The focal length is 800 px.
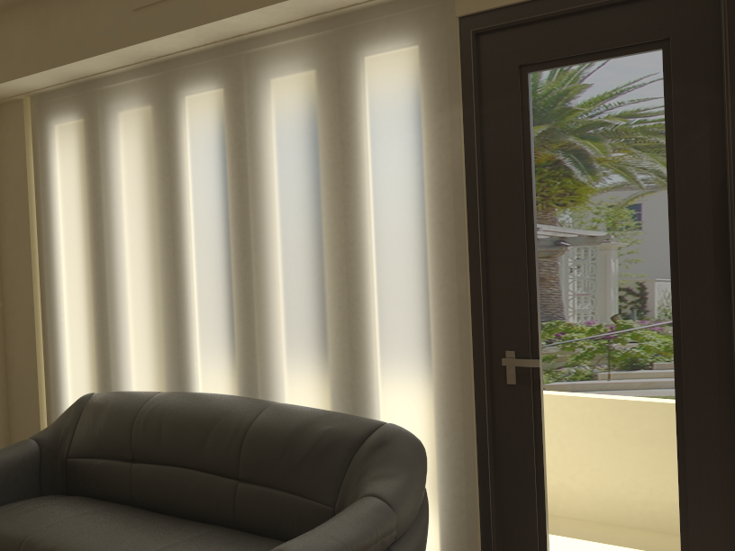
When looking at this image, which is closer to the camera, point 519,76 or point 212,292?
point 519,76

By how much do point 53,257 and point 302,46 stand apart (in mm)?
2133

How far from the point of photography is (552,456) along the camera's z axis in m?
3.10

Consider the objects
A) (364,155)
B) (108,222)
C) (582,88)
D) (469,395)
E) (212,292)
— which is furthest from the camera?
(108,222)

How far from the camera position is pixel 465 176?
3.18 meters

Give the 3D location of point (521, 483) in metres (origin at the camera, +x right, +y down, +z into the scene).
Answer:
(0.60, 0.81, 3.14)

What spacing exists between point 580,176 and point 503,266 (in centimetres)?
45

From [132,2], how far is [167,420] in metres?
1.99

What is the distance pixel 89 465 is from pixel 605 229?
265cm

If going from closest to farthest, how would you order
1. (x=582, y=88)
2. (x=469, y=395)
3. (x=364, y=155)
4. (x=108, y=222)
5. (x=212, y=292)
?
1. (x=582, y=88)
2. (x=469, y=395)
3. (x=364, y=155)
4. (x=212, y=292)
5. (x=108, y=222)

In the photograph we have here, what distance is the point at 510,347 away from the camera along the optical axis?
10.3 feet

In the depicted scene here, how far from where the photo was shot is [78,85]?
4.48m

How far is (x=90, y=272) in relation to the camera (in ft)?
14.8

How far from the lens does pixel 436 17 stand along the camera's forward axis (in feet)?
10.5

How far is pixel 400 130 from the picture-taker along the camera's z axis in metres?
3.32

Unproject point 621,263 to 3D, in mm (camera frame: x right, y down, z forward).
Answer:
(914, -44, 2919)

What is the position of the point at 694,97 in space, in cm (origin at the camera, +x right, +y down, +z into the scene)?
(110, -60, 272)

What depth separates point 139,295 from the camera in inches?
168

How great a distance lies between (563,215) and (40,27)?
2.95m

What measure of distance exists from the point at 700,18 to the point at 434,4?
100 cm

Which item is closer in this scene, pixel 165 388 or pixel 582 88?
pixel 582 88

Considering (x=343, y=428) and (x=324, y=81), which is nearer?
(x=343, y=428)

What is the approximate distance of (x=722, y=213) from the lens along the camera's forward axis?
269cm
